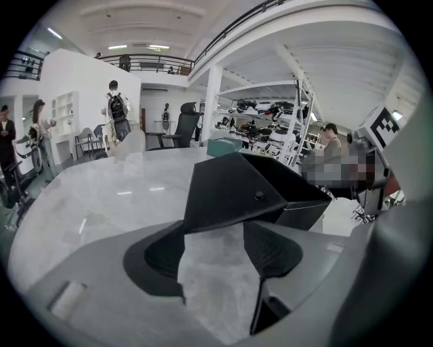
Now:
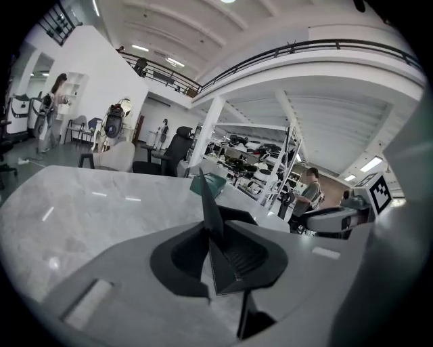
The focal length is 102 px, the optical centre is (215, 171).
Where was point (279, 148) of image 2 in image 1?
[292, 105]
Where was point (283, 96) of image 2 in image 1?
[284, 50]
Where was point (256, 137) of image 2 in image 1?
[264, 98]
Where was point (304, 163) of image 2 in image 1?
[321, 123]
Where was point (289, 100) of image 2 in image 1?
[292, 54]
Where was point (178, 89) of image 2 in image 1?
[170, 71]
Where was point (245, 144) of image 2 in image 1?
[254, 107]
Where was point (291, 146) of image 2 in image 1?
[304, 101]
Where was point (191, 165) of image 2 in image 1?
[203, 140]
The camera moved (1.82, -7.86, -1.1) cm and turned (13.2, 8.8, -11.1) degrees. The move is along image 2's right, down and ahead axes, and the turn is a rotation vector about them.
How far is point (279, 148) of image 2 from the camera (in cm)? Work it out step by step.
Match in image 1: (292, 105)
Lens distortion: too large to triangulate
Depth by eye ≈ 130.1 cm
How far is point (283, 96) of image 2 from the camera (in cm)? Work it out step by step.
Match in image 1: (284, 50)
Lens distortion: too large to triangulate
Depth by eye ≈ 154.6 cm
